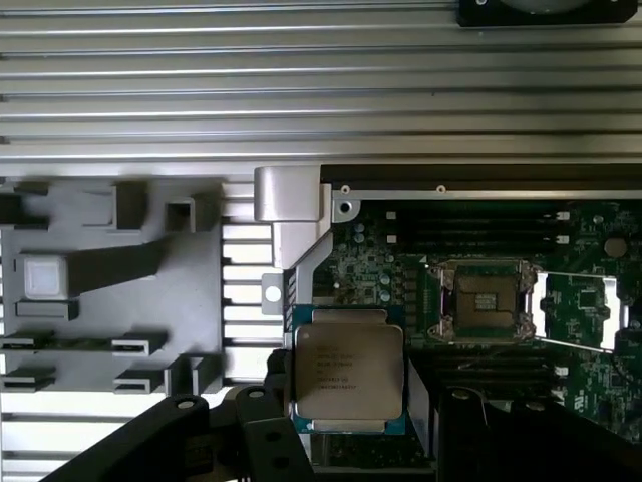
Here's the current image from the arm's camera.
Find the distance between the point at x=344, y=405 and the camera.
About 138 mm
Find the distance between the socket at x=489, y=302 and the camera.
About 353 mm
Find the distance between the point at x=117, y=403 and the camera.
About 390 mm
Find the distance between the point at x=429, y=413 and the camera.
About 109 mm
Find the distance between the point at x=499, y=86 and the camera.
About 375 mm
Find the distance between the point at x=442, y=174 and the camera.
About 206 mm
